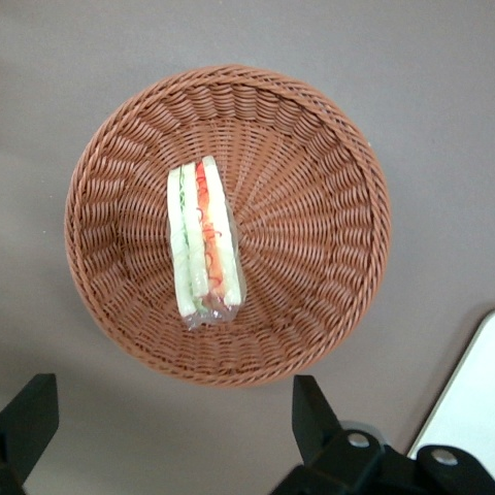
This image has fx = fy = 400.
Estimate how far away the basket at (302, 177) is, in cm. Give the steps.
Actual size ≈ 28.9 cm
Opposite edges: (65, 225), (389, 225)
Apparent size = 389 - 65 = 324 px
Distance = focal length * actual size / apparent size = 400 * 28.9 / 324 = 35.7 cm
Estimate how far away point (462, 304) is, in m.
0.421
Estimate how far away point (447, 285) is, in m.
0.417
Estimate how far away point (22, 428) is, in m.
0.119
